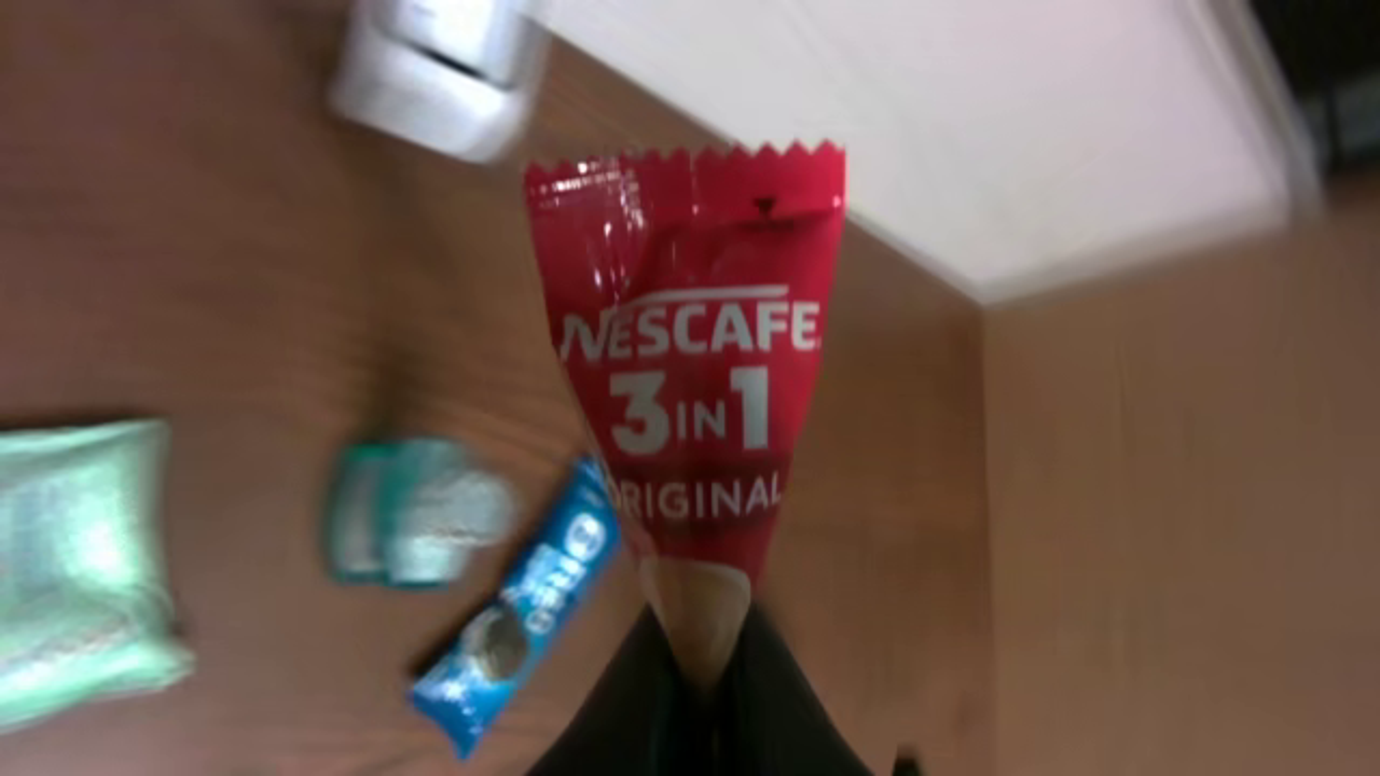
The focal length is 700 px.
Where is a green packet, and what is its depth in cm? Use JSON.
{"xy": [89, 645], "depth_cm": 31.0}
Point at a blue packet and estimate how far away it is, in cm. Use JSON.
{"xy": [462, 693], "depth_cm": 41.9}
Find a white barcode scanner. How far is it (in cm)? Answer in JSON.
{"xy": [443, 61], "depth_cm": 42.3}
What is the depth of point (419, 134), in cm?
46.2
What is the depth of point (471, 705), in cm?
42.3
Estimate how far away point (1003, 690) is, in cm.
85.3
